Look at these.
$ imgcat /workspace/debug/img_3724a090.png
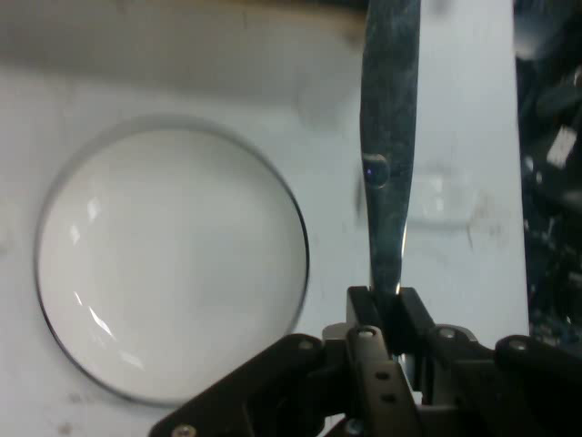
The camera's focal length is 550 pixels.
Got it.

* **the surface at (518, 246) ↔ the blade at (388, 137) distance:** 26 centimeters
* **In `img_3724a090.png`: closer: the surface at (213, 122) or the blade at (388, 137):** the blade at (388, 137)
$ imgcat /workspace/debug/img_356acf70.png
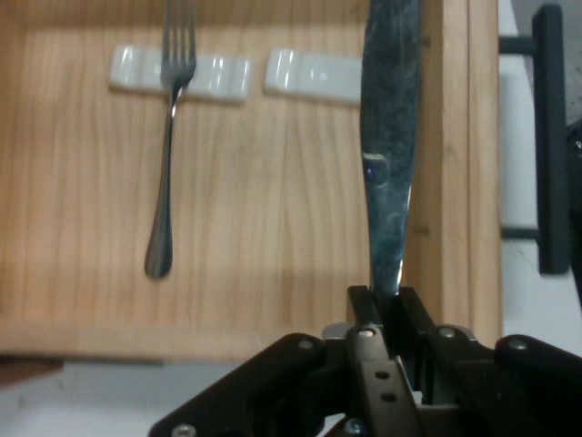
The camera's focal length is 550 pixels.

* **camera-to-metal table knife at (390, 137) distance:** 17 centimeters
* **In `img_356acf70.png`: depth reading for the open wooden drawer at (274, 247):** 43 centimeters
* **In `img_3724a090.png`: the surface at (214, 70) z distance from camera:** 39 centimeters
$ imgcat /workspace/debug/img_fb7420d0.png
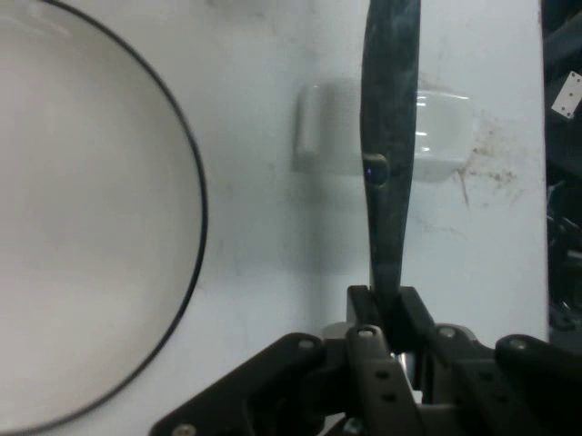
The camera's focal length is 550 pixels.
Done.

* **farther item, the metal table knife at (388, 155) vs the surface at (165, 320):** the surface at (165, 320)
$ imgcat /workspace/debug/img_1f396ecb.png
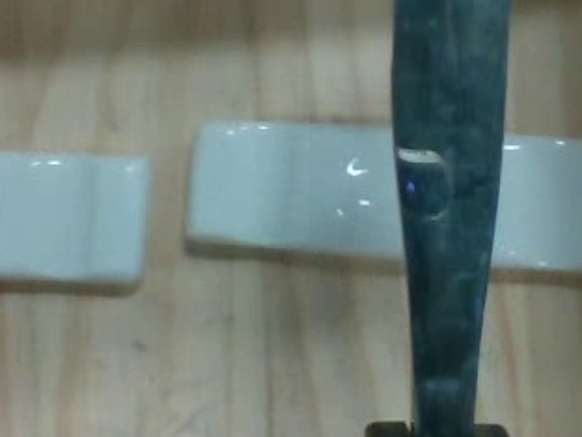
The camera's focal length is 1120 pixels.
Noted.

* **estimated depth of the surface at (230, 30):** 32 centimeters
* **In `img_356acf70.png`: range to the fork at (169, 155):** 45 centimeters
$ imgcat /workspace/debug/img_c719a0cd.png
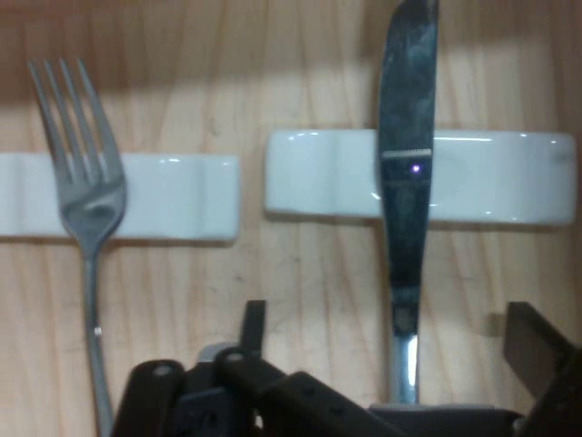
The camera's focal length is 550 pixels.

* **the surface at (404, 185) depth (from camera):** 21 centimeters
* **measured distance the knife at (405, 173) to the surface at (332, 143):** 3 centimeters
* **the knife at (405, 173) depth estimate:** 21 centimeters
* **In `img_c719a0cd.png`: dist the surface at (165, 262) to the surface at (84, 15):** 11 centimeters
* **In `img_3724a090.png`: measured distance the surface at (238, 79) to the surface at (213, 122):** 4 centimeters
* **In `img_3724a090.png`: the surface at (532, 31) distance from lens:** 73 centimeters
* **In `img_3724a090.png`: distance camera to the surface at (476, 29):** 39 centimeters
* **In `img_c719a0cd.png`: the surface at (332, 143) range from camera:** 22 centimeters
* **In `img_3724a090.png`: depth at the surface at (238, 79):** 39 centimeters
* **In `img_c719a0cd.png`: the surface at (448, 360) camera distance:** 22 centimeters
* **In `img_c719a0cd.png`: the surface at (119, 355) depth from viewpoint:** 23 centimeters
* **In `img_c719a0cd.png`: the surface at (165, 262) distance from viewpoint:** 23 centimeters
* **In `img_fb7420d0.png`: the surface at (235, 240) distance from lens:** 24 centimeters
